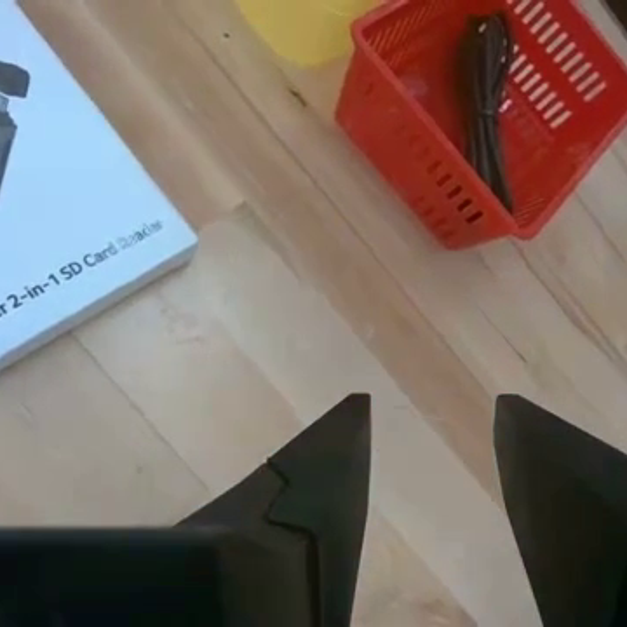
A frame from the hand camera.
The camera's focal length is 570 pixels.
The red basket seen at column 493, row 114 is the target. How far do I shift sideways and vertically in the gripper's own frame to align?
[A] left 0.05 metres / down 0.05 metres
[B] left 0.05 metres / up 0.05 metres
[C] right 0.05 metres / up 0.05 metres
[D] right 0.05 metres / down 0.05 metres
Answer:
C
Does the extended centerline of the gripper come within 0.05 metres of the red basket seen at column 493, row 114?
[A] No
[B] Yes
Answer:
A
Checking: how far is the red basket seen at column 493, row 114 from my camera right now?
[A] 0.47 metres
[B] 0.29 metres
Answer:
B
